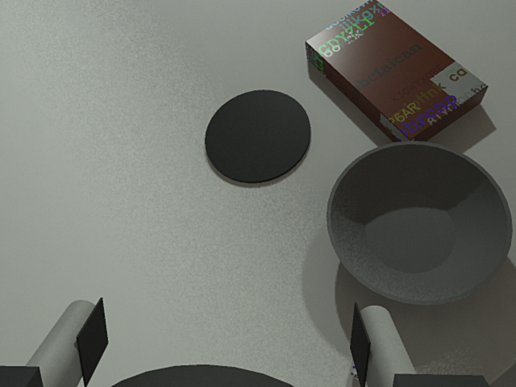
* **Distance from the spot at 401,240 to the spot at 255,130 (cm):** 16.4
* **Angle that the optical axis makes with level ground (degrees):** 63
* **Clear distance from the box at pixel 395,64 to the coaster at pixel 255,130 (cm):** 3.8
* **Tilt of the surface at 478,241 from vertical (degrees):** 43
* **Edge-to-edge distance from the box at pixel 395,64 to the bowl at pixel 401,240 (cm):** 1.1
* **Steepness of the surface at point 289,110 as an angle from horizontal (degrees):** 0
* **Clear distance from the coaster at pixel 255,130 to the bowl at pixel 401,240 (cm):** 5.7
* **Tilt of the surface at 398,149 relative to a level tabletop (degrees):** 65
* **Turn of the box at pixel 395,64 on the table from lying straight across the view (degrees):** 57
